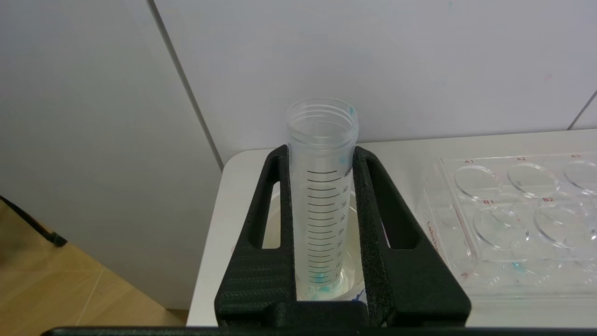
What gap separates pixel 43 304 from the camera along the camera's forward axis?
3.620ft

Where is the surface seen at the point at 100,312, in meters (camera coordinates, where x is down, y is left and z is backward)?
(0.518, 0.687, -1.052)

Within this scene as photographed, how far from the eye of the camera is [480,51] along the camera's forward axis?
261 mm

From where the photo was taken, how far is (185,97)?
0.305 m

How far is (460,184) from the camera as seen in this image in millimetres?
242

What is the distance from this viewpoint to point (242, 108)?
31.3 cm

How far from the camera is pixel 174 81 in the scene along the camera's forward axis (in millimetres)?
293

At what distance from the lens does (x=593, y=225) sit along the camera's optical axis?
0.236 meters

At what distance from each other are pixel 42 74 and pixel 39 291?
1.242m

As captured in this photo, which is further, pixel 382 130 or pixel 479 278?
pixel 382 130

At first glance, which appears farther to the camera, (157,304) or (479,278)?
(157,304)

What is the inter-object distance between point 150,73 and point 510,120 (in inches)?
14.71

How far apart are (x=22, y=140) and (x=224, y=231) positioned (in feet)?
1.043

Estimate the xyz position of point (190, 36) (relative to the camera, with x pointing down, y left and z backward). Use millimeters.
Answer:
(-110, 90, -256)

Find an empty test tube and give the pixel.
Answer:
[320, 195]

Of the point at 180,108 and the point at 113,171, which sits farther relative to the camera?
the point at 113,171

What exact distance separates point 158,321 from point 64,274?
1.586 ft

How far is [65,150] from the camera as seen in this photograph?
40.1 centimetres
